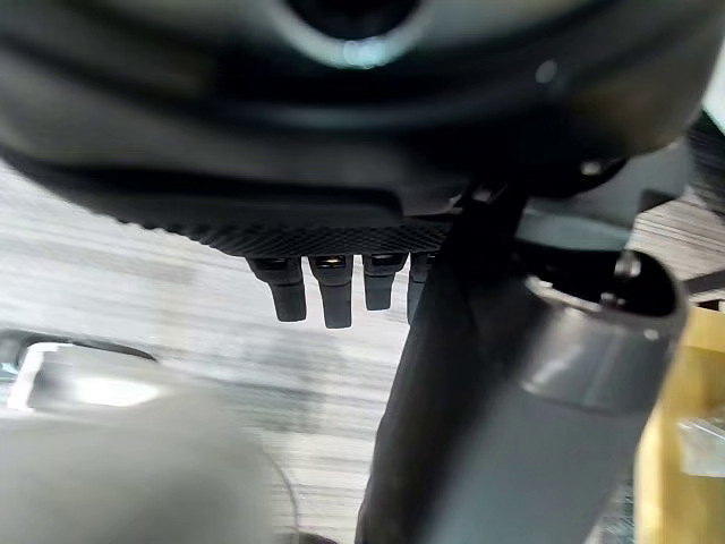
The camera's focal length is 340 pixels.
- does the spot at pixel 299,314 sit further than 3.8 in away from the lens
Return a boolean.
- True
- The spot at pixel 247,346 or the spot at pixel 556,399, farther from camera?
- The spot at pixel 247,346.
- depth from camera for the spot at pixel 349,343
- About 23.8 in.
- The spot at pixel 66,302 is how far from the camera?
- About 21.0 in.
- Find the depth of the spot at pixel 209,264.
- About 22.4 in.
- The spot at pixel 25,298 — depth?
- About 20.6 in.
